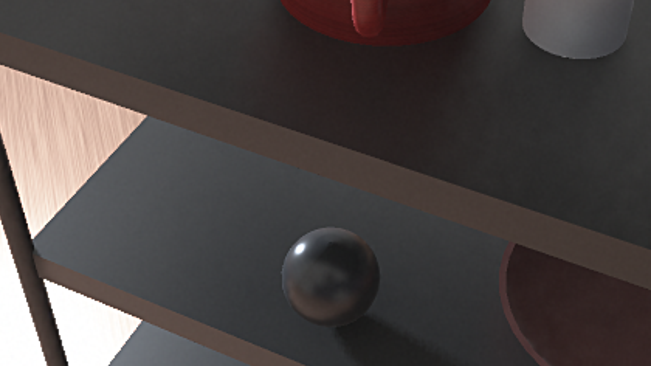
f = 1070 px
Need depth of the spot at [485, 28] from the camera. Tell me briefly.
The spot at [485, 28] is at a depth of 404 millimetres.

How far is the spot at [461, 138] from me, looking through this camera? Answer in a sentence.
As far as I can tell, the spot at [461, 138] is 361 millimetres from the camera.

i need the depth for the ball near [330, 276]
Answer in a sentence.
The ball near [330, 276] appears at a camera distance of 446 millimetres.

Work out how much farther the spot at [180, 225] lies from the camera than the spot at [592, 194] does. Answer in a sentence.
The distance from the camera to the spot at [180, 225] exceeds that to the spot at [592, 194] by 177 millimetres.

